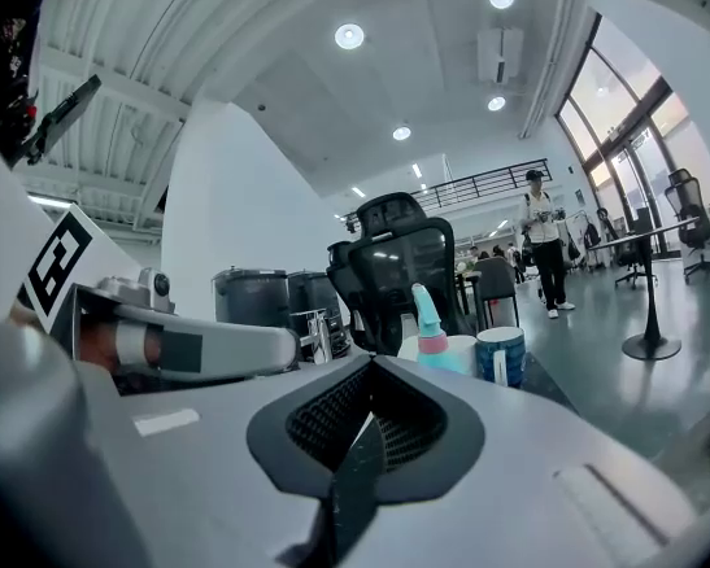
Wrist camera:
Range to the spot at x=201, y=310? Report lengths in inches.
41.8 in.
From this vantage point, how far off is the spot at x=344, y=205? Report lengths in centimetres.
692.4 cm.
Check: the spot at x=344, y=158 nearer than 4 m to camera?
No.
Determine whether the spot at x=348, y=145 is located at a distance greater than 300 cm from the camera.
Yes.
